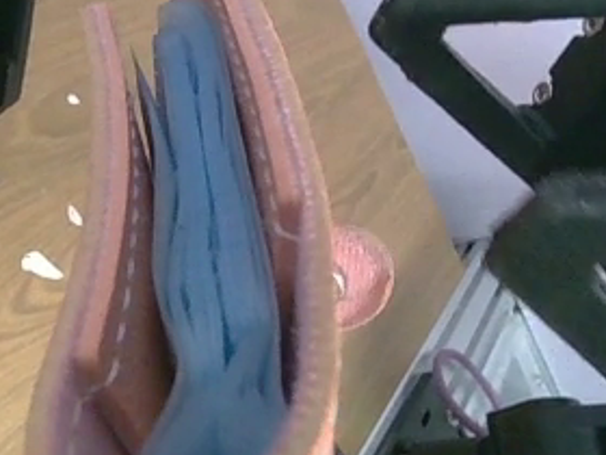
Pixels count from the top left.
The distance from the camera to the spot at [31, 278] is three hundred sixty-six millimetres.
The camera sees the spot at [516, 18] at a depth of one hundred seventy-six millimetres.
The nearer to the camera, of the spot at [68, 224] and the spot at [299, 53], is the spot at [68, 224].
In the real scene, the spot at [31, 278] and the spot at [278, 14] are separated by three hundred sixteen millimetres, point to point.
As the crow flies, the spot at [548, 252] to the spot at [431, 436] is five hundred thirteen millimetres.
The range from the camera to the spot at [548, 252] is one hundred twenty-three millimetres.
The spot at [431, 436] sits six hundred fourteen millimetres from the camera.
